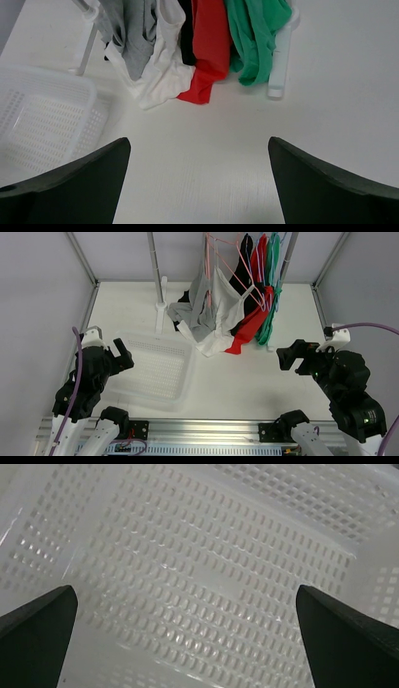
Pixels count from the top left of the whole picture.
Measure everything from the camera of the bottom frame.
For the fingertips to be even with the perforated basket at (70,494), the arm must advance 14.4 cm.
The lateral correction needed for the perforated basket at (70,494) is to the left.
